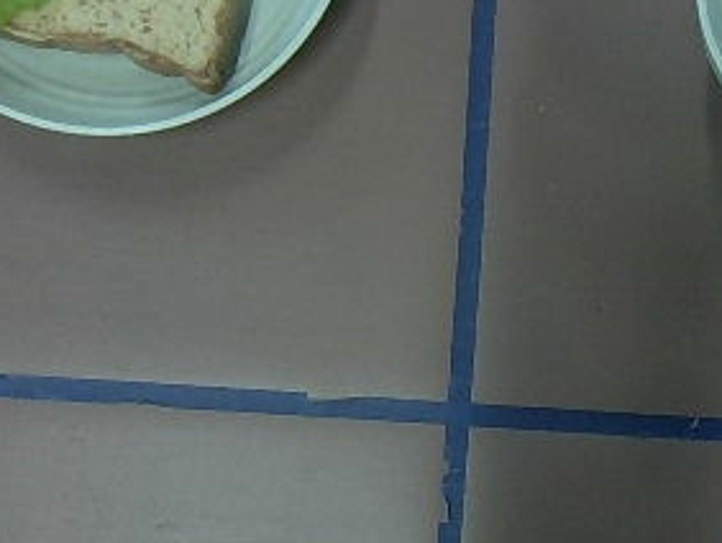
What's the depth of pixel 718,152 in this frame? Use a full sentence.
Pixel 718,152 has a depth from the camera of 50.3 cm.
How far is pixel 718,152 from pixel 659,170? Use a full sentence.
A straight line from pixel 718,152 to pixel 659,170 would be 2.7 cm long.
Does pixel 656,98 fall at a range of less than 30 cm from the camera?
nope
